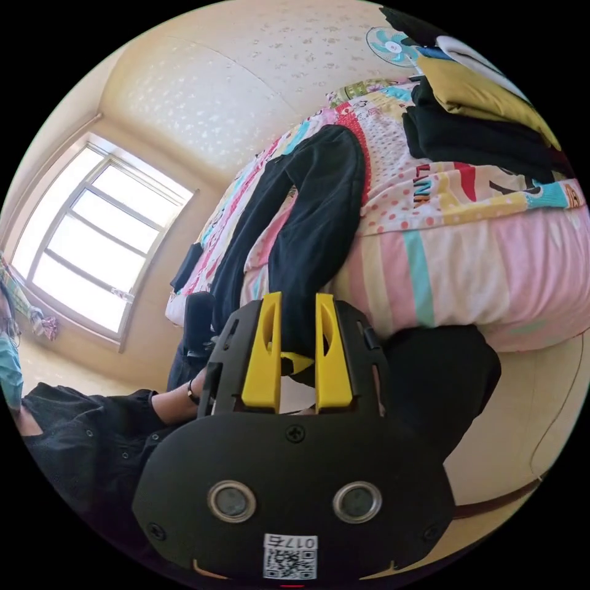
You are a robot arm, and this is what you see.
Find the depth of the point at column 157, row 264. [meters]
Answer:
Maybe 1.664 meters.
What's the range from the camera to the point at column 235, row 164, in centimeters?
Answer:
Roughly 183.7 centimeters.
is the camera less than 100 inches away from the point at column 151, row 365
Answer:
yes
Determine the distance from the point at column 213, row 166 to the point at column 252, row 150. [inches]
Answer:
I get 26.6 inches.
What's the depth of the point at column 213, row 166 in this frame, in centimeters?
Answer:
I'd say 185.2 centimeters.
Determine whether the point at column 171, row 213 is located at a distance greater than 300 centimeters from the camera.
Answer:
no
